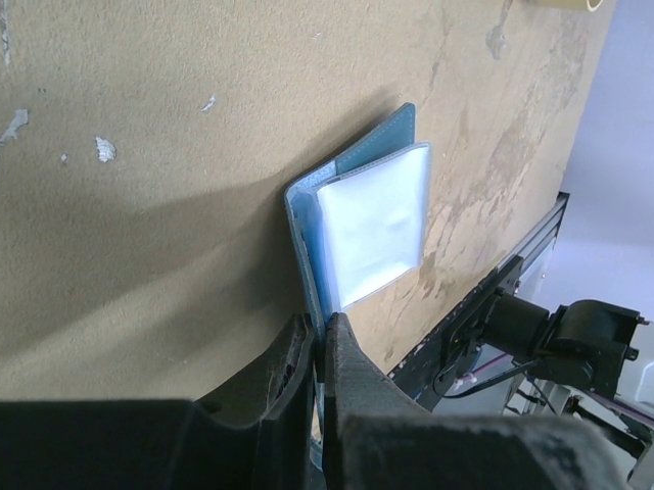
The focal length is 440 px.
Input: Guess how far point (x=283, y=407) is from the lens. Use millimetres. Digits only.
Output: 71
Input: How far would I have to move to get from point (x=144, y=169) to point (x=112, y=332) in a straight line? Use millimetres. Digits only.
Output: 56
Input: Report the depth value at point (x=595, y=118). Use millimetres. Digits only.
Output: 600
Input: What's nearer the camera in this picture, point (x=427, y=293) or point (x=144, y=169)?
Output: point (x=144, y=169)
